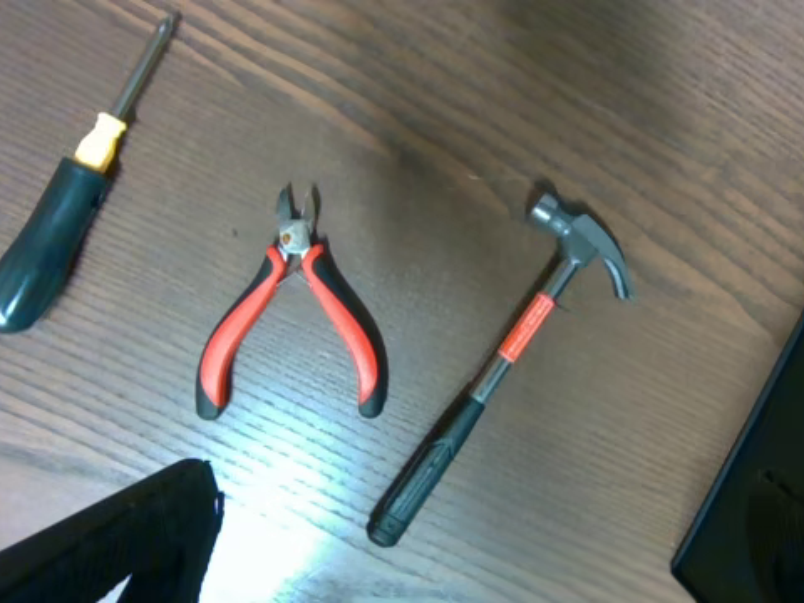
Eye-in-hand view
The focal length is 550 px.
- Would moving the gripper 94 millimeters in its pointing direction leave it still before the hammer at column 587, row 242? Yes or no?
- yes
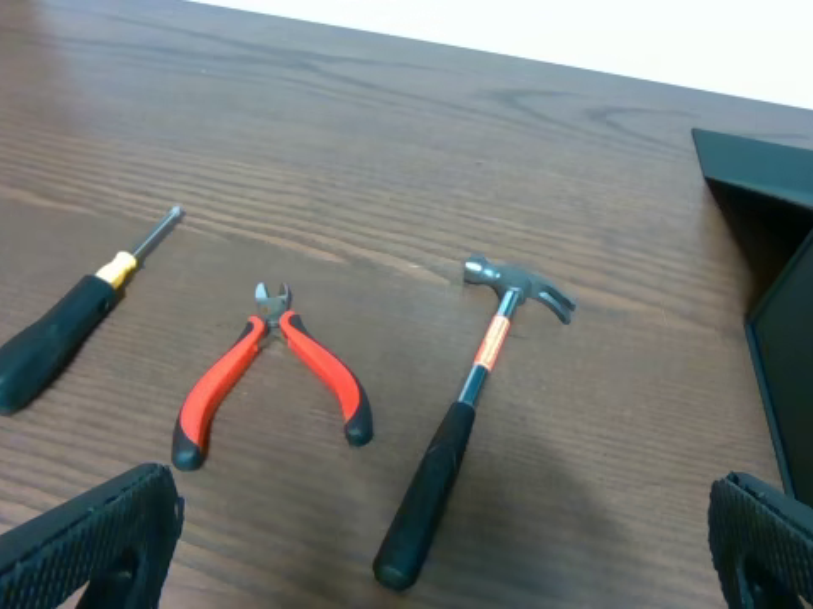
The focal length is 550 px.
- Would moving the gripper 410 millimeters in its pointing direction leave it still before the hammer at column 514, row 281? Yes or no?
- no
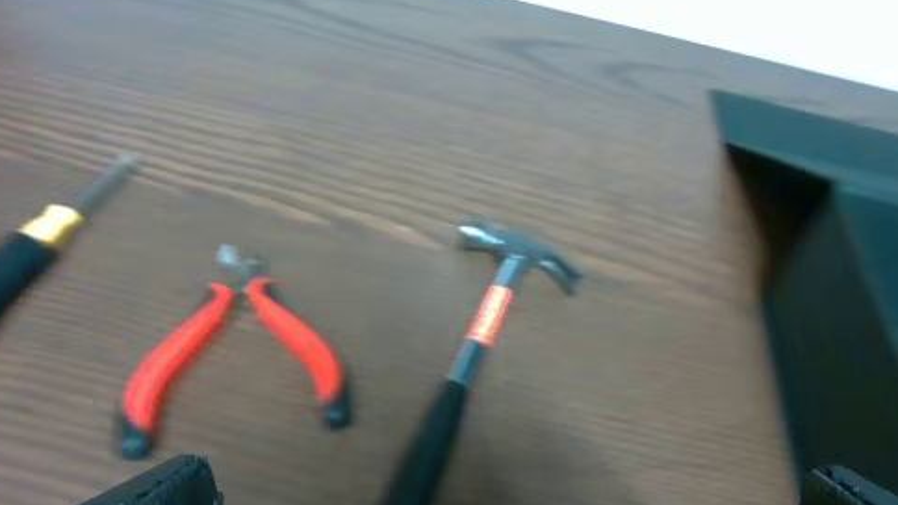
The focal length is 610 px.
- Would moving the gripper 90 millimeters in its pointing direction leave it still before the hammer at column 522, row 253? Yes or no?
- yes
